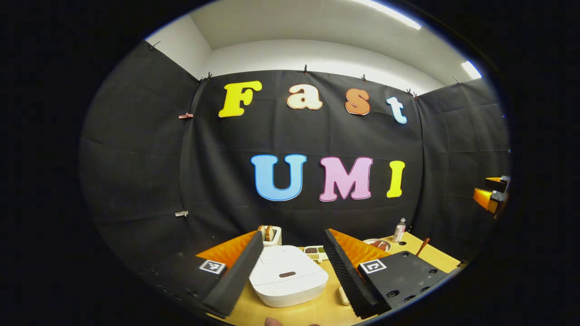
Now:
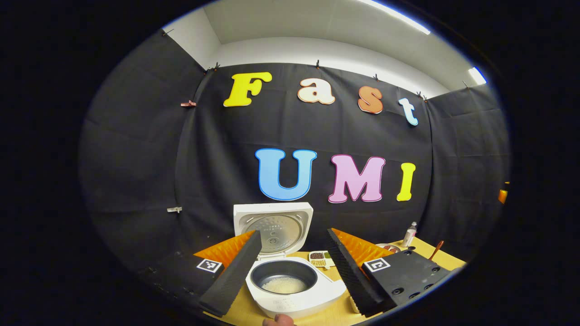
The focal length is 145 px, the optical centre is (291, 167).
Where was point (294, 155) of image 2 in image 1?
[286, 159]
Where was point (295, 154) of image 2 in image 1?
[287, 158]
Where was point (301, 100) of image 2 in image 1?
[290, 107]
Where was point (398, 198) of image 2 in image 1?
[388, 195]
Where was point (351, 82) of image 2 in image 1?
[339, 85]
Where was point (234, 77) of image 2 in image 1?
[226, 87]
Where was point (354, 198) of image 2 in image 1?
[344, 196]
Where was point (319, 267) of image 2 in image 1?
[313, 260]
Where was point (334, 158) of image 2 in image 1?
[323, 161]
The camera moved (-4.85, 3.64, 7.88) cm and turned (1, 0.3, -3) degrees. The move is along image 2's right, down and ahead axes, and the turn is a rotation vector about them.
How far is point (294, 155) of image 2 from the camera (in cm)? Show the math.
Match in image 1: (286, 159)
Lens distortion: small
Corrected for the turn = (286, 159) rotated by (-1, -0.3, 3) degrees = (286, 161)
Shift in x = 286 - 294 = -8 px, too small to triangulate
Depth ~ 77.4 cm
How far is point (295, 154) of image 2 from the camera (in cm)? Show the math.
Match in image 1: (287, 158)
Lens distortion: small
Corrected for the turn = (287, 158) rotated by (-1, -0.3, 3) degrees = (287, 160)
Shift in x = 287 - 295 = -8 px, too small to triangulate
Depth ~ 77.5 cm
